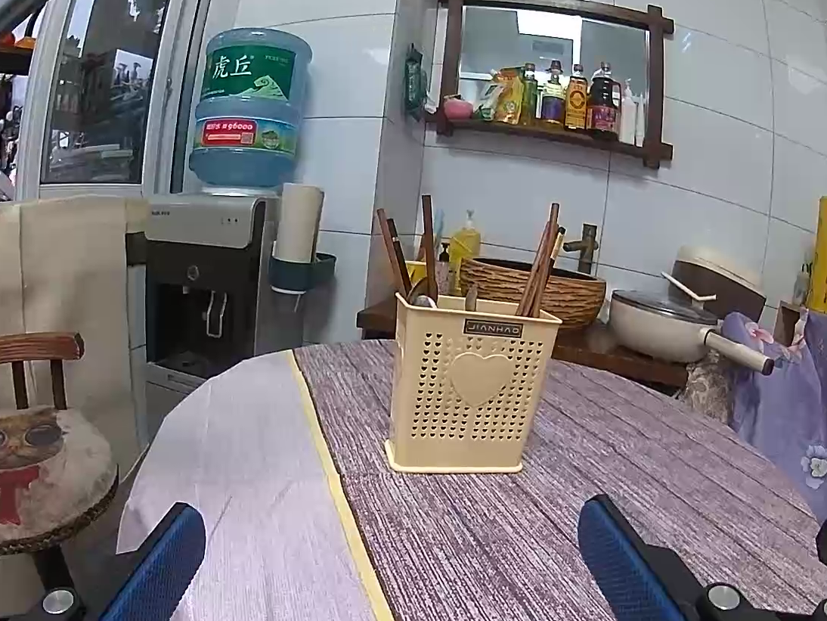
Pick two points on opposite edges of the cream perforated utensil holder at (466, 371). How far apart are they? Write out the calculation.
Physical size ≈ 13.6 cm
Opposite edges: (393, 381), (540, 393)
Apparent size = √((540 − 393)² + (393 − 381)²) = 147 px
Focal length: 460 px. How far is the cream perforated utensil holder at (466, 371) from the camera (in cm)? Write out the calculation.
Depth = focal length × physical size ÷ apparent size = 460 × 13.6 ÷ 147 = 42.6 cm
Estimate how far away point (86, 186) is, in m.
0.82
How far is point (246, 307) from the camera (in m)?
0.94
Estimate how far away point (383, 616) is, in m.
0.25
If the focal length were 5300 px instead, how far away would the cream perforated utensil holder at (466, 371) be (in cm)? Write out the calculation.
Depth = focal length × physical size ÷ apparent size = 5300 × 13.6 ÷ 147 = 490.3 cm
